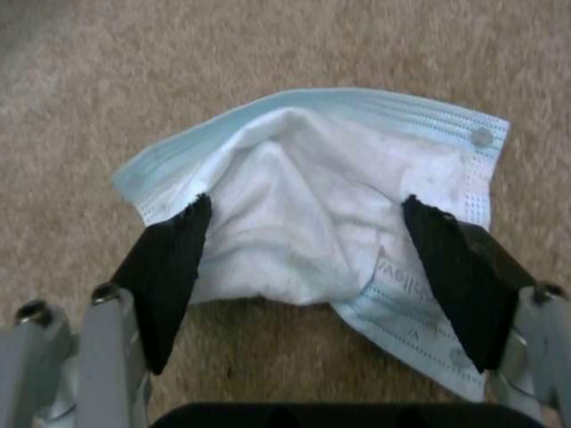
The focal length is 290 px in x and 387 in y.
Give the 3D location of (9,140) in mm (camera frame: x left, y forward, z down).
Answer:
(168, 174, -33)

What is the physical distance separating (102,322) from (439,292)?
110 millimetres

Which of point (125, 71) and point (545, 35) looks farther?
point (125, 71)

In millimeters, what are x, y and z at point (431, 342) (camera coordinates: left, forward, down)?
(-59, 115, 39)

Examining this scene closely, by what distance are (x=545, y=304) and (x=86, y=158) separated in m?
0.204

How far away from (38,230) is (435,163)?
0.662 feet

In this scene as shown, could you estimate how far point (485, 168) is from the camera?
12.5cm

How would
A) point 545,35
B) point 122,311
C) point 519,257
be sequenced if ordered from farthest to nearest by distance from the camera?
point 545,35, point 519,257, point 122,311

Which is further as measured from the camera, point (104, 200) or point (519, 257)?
point (104, 200)

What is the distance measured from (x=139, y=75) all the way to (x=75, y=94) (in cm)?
4.3

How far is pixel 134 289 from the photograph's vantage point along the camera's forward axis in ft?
0.266

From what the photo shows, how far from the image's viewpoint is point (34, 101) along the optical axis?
18.3cm

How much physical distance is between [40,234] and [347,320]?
0.160m

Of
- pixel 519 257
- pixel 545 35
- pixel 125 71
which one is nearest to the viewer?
pixel 519 257

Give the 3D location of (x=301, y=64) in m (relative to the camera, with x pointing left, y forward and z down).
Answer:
(-0.009, 0.159, -0.062)

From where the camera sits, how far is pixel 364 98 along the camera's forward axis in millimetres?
141

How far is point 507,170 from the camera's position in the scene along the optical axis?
0.121m

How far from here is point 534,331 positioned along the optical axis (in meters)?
0.073

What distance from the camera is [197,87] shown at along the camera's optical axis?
0.165m

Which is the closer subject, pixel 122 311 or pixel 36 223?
pixel 122 311

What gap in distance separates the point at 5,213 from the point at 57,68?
81mm

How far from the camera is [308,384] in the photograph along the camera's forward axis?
0.116 meters

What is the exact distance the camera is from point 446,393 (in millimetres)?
110
